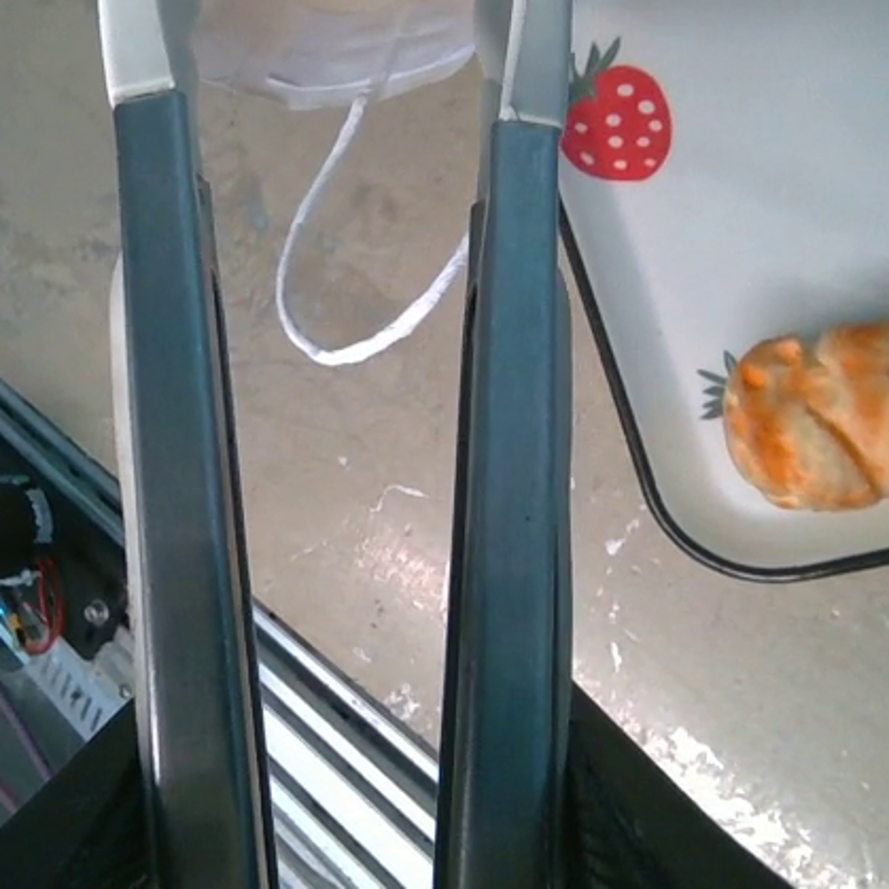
how far is the tray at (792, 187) off the gripper line vertically in the hand cam
Measure in mm. Number only. Use signs: + is up. -> +7
Is the tray positioned to the left or right of the gripper in this frame? -> right
Teleop check — nudging the hand 100 millimeters forward, would it still be short of the tray? Reply YES or NO. -> YES.
